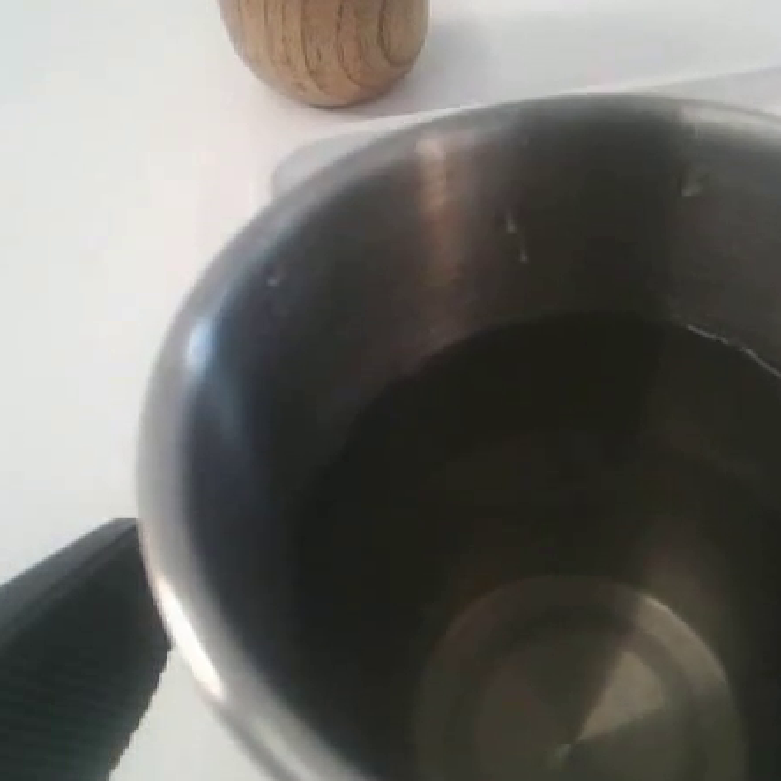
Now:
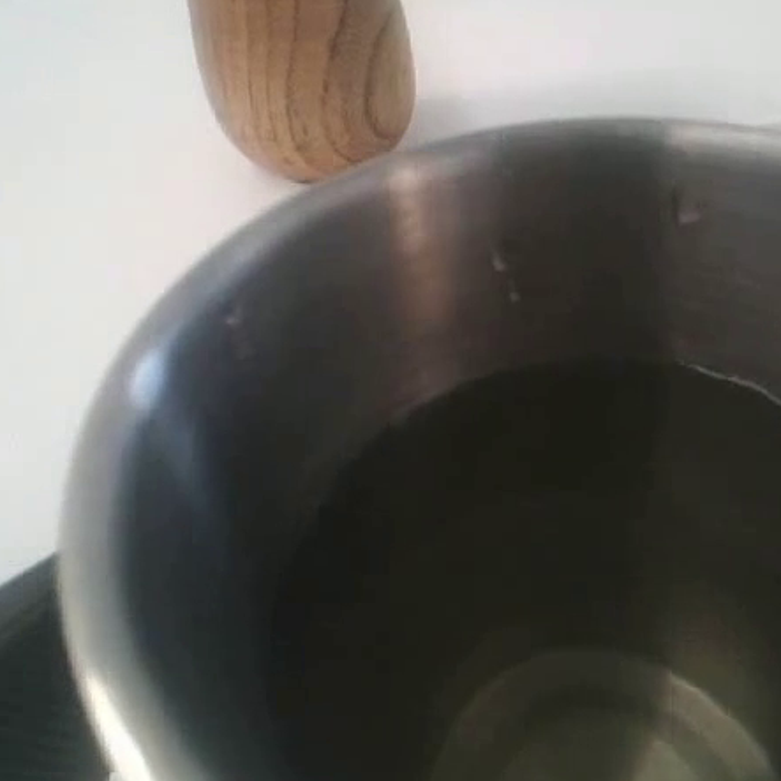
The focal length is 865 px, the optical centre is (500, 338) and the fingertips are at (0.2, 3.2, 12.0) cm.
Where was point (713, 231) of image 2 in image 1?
[712, 206]
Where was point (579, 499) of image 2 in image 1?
[574, 435]
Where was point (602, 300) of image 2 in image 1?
[606, 259]
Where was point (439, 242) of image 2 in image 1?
[457, 208]
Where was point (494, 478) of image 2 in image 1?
[496, 415]
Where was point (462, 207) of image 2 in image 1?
[480, 175]
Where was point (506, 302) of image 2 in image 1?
[516, 262]
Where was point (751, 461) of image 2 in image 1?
[734, 410]
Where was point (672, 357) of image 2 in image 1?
[666, 316]
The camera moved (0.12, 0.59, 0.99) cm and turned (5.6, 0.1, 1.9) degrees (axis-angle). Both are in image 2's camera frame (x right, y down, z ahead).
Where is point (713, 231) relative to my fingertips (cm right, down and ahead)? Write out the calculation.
Same point in image 1: (712, 206)
Lens distortion: small
Without the rotation = (712, 206) rotated by (-5.6, -0.1, -1.9) degrees = (705, 285)
Shift in y = 285 - 231 = 54 px
Pixels from centre = 285 - 338 = -53 px
Depth = (focal length * move down - pixels from centre * move ahead) / shift = (865 * 0.59 - (-53) * 0.99) / 54 = (510.35 - (-52.47)) / 54 = 562.82 / 54 = 10.4 cm
Right of the camera = (x - centre x) * depth / focal length = (713 - 500) * 10.4 / 865 = 2.6 cm
Down from the camera = (y - centre y) * depth / focal length = (231 - 338) * 10.4 / 865 = -1.3 cm
From the fingertips = (right, down, depth) - fingertips = (2.6, -1.3, 10.4) - (0.2, 3.2, 12.0) = (2.4, -4.5, -1.6) cm
Between the fingers? no
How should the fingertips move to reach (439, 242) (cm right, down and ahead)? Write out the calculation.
Same point in image 1: (457, 208)
Lens distortion: small
Without the rotation = (457, 208) rotated by (-5.6, -0.1, -1.9) degrees = (453, 295)
Shift in y = 295 - 242 = 53 px
Pixels from centre = 295 - 338 = -43 px
Depth = (focal length * move down - pixels from centre * move ahead) / shift = (865 * 0.59 - (-43) * 0.99) / 53 = (510.35 - (-42.57)) / 53 = 552.92 / 53 = 10.4 cm
Right of the camera = (x - centre x) * depth / focal length = (439 - 500) * 10.4 / 865 = -0.7 cm
Down from the camera = (y - centre y) * depth / focal length = (242 - 338) * 10.4 / 865 = -1.2 cm
From the fingertips = (right, down, depth) - fingertips = (-0.7, -1.2, 10.4) - (0.2, 3.2, 12.0) = (-0.9, -4.4, -1.6) cm
Between the fingers? no
